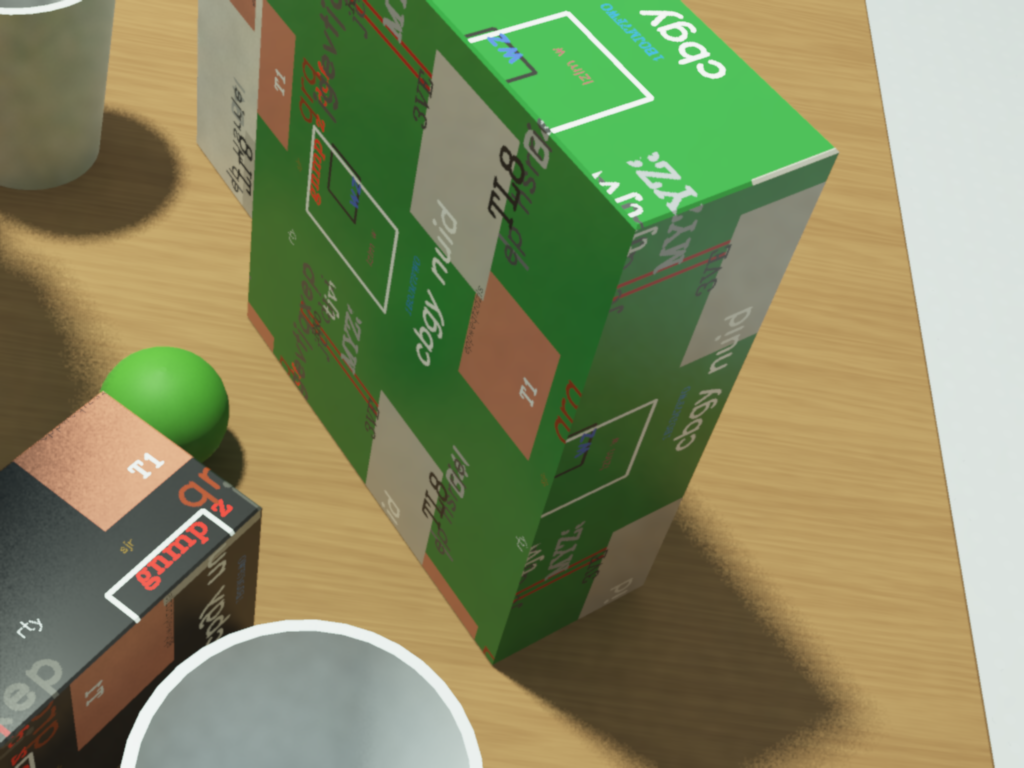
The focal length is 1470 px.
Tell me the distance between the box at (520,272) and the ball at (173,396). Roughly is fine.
Close to 151 millimetres.
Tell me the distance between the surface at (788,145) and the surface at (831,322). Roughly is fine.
Close to 260 millimetres.
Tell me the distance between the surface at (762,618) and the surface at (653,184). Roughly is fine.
Close to 218 millimetres.
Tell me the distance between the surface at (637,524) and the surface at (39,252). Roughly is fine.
Close to 253 millimetres.
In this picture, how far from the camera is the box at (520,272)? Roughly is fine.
368 millimetres or so.
